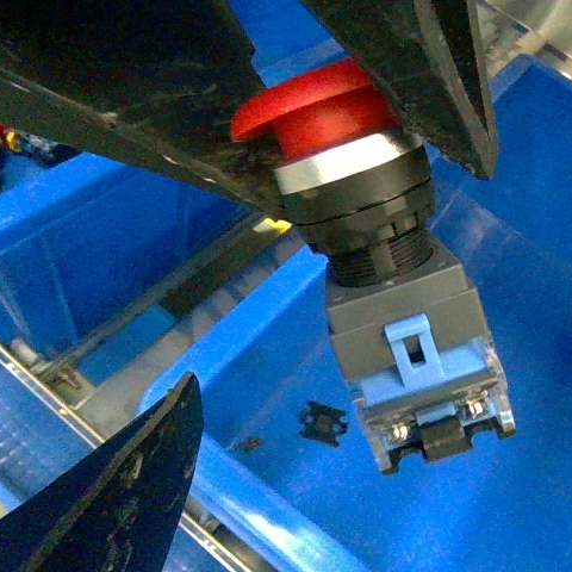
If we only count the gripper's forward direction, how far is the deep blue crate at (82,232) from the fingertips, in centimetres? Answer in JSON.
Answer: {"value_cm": 16.6}
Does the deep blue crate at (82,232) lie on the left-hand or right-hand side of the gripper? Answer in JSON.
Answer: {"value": "left"}
